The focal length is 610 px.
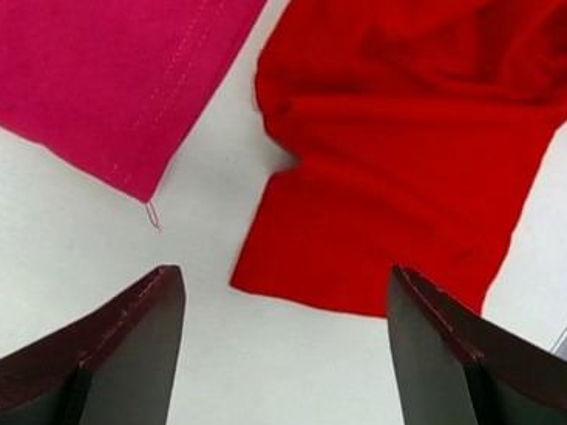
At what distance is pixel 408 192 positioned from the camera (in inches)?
12.31

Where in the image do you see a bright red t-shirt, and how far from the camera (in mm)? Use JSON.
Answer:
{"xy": [442, 90], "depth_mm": 294}

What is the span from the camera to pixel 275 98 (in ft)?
0.87

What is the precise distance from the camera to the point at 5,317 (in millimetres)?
266

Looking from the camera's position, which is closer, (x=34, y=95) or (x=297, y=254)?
(x=34, y=95)

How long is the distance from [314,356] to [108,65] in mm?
190

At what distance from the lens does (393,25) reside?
0.26 meters

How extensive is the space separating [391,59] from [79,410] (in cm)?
23.2

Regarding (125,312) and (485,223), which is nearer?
(125,312)

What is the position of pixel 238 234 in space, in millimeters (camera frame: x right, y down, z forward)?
(-22, 10, 297)

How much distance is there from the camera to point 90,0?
23.6 centimetres

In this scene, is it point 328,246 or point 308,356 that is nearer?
point 328,246

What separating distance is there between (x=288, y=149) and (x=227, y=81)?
1.59 inches

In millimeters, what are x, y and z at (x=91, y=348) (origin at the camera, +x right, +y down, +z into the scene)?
(-29, 21, 93)

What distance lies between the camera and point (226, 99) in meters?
0.27

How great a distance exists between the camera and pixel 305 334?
333 millimetres

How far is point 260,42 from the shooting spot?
269mm

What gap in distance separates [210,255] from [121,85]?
92mm
